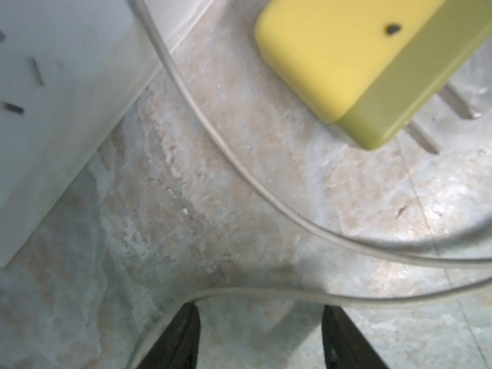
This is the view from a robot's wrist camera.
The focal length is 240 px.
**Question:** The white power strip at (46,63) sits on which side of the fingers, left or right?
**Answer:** Left

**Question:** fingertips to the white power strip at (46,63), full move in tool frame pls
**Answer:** Left by 6.3 centimeters / up by 8.6 centimeters / forward by 1.4 centimeters

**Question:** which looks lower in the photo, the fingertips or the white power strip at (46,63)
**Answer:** The fingertips

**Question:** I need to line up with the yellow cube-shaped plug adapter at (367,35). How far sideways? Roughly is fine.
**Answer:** 1 inch to the right

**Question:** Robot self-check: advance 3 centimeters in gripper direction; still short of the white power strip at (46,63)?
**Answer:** No

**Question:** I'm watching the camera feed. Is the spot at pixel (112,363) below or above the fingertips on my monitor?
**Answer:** Below

